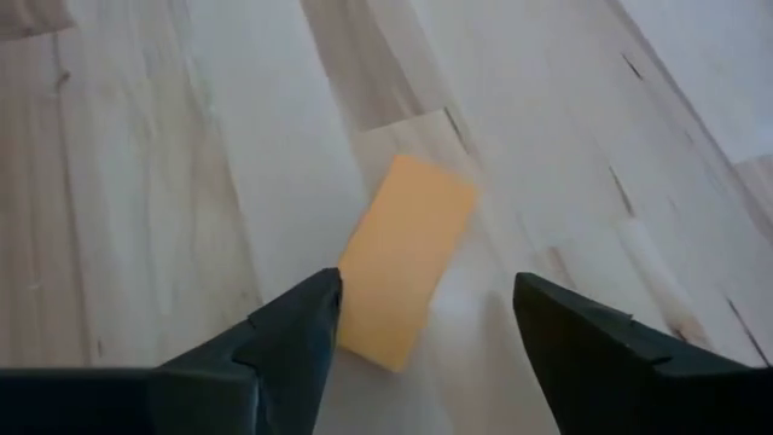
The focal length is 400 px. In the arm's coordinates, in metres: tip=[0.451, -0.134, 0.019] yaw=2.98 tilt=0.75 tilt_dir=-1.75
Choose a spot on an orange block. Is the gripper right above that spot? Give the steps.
Orange block: at (405, 260)
Spot straight below the gripper: (426, 296)
Offset right in the image ~ -0.007 m
Offset up in the image ~ 0.011 m
Image right, in the arm's axes = (cos(yaw), sin(yaw)) = (cos(2.98), sin(2.98)) = (-0.987, 0.161)
Image up, in the arm's axes = (-sin(yaw), cos(yaw)) = (-0.161, -0.987)
Move = offset right * image right + offset up * image up = -0.007 * (-0.987, 0.161) + 0.011 * (-0.161, -0.987) = (0.005, -0.012) m
Goal = tip + move = (0.451, -0.134) + (0.005, -0.012) = (0.456, -0.146) m
Distance to move = sqrt(0.005**2 + (-0.012)**2) = 0.013 m
Lined up (within 0.02 m)? 0.013 < 0.02, so yes
